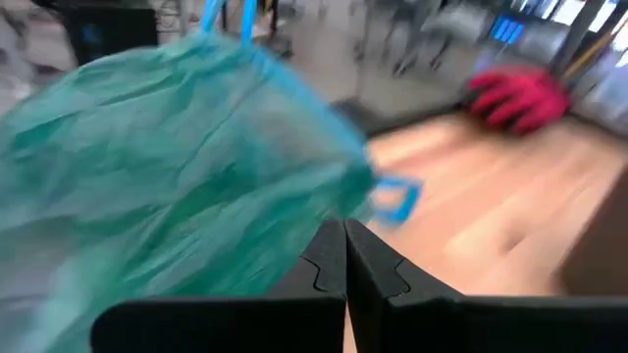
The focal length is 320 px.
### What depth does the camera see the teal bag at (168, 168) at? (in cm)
17.5 cm

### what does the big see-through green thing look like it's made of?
thin plastic

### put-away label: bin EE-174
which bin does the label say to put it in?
bin EE-174

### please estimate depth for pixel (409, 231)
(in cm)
33.8 cm

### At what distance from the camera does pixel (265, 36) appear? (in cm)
323.1 cm

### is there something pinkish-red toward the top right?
yes, there's a pinkish-red item with black on it up there.

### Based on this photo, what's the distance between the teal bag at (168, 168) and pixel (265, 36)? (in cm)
341.2 cm

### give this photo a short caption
blurry gripper view of a workspace

